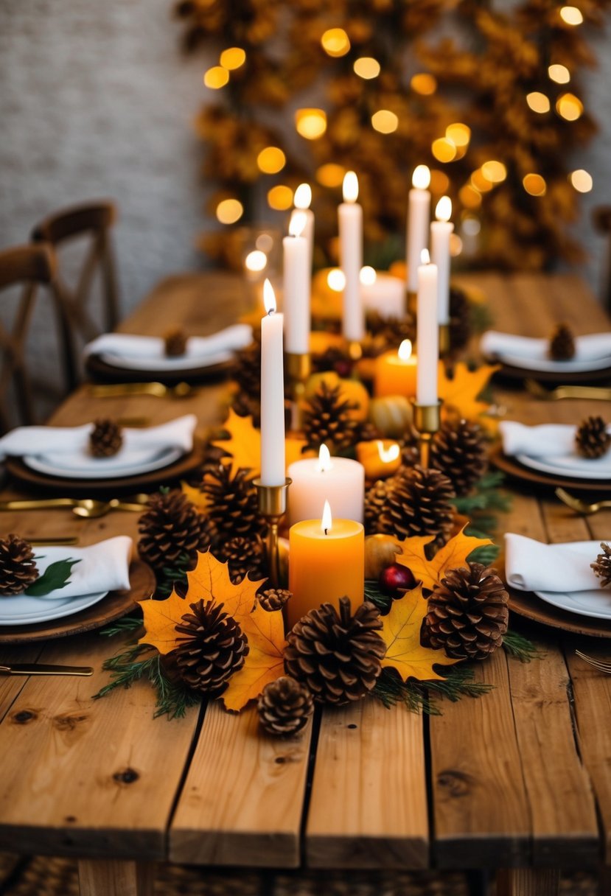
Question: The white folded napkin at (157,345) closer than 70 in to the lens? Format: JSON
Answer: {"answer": false}

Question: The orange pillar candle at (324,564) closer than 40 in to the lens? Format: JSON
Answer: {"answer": false}

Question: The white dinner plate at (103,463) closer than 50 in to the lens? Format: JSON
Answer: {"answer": false}

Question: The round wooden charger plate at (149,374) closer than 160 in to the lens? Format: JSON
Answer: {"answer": true}

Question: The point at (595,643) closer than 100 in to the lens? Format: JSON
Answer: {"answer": true}

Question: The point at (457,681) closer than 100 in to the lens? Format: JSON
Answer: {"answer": true}

